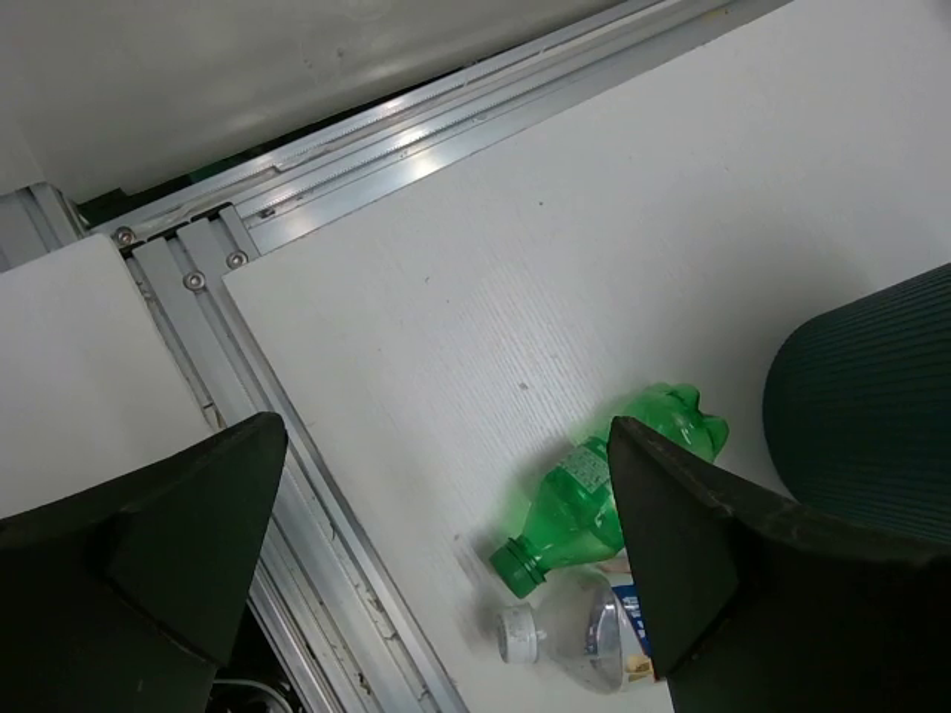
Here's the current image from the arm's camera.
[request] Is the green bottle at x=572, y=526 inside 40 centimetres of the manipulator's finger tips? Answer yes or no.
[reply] Yes.
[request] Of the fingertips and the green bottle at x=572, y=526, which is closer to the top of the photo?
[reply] The fingertips.
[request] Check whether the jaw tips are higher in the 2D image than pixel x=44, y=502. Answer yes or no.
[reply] Yes.
